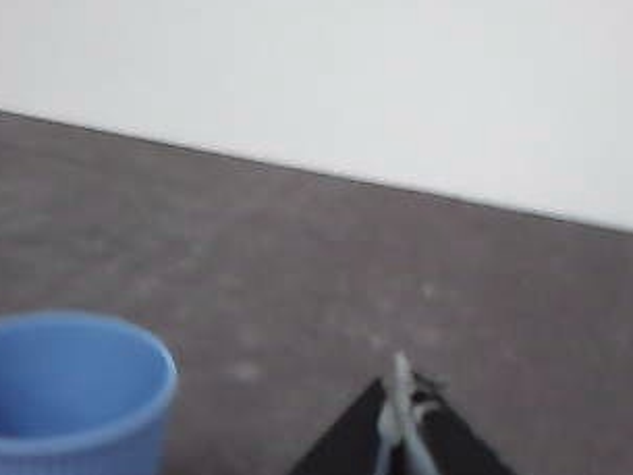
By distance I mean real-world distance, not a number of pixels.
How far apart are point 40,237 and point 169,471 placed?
26.3 centimetres

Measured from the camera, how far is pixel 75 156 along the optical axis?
79.0 centimetres

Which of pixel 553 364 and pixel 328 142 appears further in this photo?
pixel 328 142

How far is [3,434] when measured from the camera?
1.186ft

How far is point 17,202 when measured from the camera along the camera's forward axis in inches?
27.52

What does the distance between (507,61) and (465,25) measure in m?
0.043

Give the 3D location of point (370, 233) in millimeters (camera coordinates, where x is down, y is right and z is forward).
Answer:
(-3, 41, 703)

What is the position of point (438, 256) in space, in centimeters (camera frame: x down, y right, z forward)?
(1.4, 8.9, 67.9)

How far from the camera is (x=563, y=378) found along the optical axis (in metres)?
0.541

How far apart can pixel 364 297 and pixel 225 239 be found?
12.0 centimetres

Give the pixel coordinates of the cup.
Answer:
[42,436]

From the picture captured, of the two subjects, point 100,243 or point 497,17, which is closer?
point 100,243

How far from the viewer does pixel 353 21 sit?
0.747 metres

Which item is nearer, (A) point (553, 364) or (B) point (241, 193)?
(A) point (553, 364)

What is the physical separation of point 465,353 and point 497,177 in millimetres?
246

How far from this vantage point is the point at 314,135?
2.610 ft

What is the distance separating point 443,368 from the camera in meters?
0.542

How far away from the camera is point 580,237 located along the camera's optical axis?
73.4 cm
